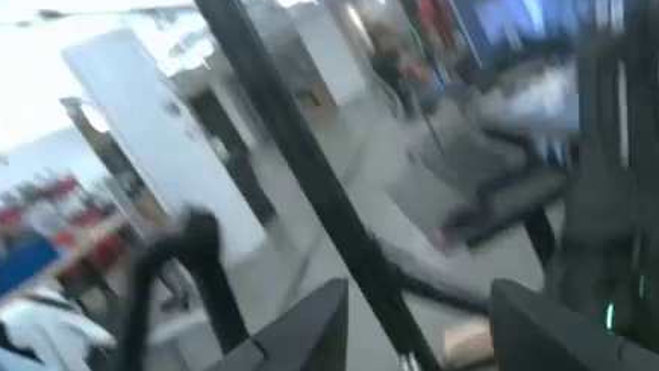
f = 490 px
pixel (73, 35) distance from viewpoint: 12 ft
estimated depth of pixel (187, 115): 12 ft
real distance pixel (246, 162) to pixel (73, 35): 5 ft
